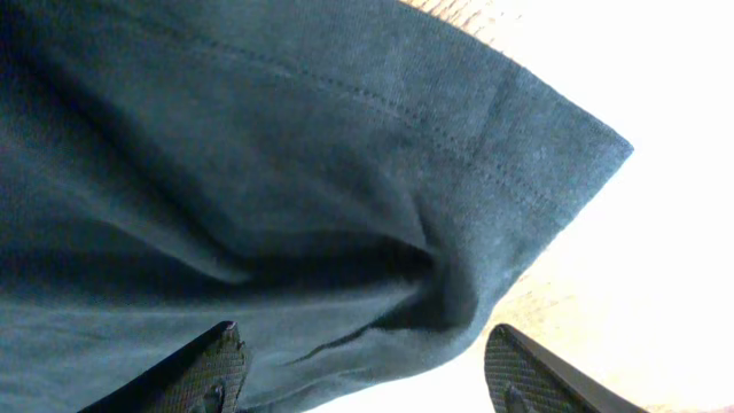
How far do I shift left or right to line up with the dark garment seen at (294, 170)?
0.019 metres to the left, approximately.

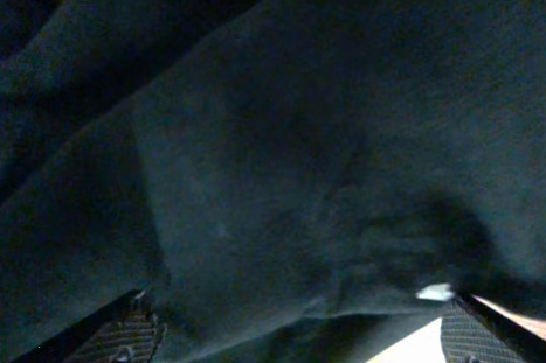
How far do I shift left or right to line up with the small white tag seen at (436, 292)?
0.035 metres to the right, approximately.

